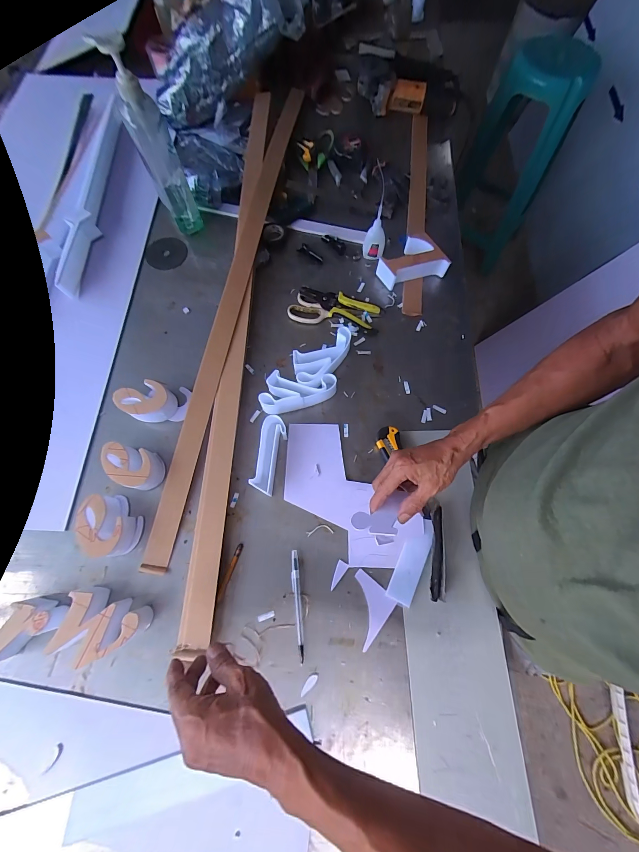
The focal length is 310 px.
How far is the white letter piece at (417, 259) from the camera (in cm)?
65.7
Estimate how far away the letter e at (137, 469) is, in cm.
51.9
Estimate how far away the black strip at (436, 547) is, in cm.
48.6
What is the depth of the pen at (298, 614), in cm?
47.1
